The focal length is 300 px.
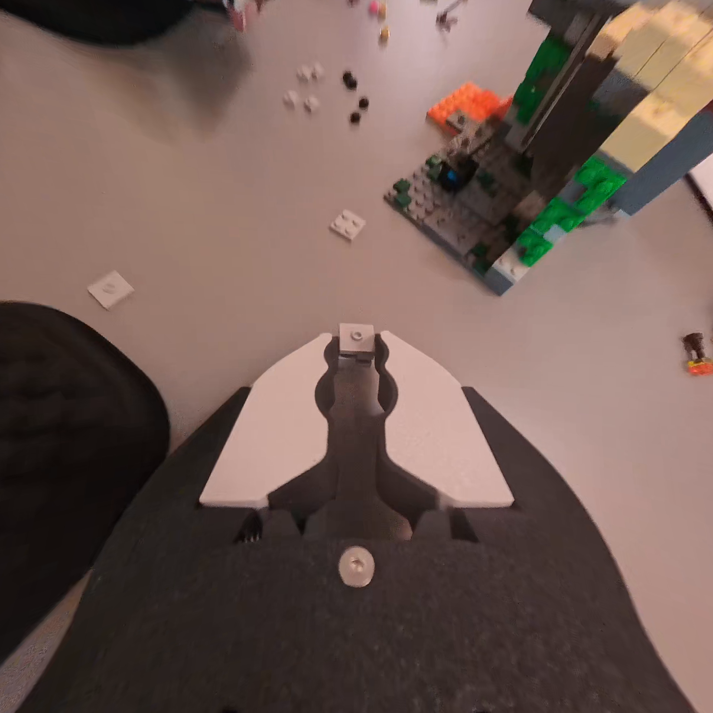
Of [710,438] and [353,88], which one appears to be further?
[353,88]

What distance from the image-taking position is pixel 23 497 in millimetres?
110

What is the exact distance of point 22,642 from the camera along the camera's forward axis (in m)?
0.11

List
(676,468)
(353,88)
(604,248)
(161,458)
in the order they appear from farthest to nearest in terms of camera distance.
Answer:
(353,88), (604,248), (676,468), (161,458)

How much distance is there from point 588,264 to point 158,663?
25.0 cm

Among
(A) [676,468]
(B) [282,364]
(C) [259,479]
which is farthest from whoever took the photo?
(A) [676,468]

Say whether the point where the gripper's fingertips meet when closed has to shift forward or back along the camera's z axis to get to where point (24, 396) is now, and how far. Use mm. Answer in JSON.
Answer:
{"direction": "back", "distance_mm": 23}

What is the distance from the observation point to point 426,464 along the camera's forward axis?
0.07 metres

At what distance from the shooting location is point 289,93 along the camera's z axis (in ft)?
0.68

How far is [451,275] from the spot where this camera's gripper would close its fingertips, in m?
0.08

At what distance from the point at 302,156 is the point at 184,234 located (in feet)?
0.30

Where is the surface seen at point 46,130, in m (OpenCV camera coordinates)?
(-0.193, -0.140, 0.186)

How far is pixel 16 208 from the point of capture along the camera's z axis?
0.550ft

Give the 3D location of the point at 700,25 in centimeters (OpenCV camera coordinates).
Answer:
(11.2, -10.7, 9.7)

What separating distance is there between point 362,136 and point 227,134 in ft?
0.30

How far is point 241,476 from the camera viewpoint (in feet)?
0.22

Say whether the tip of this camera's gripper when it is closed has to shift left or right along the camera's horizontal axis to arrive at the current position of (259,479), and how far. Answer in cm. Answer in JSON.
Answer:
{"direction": "left", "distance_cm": 2.2}

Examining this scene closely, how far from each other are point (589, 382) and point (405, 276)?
0.12 meters

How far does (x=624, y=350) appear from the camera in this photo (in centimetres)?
17.3

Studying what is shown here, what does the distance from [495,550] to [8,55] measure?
383 millimetres

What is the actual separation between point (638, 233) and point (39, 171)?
1.242ft

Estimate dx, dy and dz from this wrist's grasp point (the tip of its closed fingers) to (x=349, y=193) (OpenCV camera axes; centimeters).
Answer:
(-0.4, -9.6, 4.7)

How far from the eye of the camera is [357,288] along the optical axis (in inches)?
6.74

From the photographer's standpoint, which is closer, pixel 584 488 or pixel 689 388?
pixel 584 488

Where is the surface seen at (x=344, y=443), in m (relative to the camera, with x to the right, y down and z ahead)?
(-0.006, 0.042, 0.145)

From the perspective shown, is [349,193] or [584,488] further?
[349,193]

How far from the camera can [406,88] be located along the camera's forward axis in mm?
226
